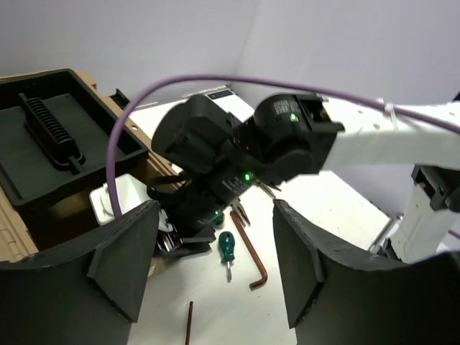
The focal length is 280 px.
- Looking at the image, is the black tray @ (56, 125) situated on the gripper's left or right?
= left
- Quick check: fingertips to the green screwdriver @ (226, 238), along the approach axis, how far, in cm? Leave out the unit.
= 18.2
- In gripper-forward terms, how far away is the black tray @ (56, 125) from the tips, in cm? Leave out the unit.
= 26.8
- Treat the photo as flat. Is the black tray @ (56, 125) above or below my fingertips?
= above
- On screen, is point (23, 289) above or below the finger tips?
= below
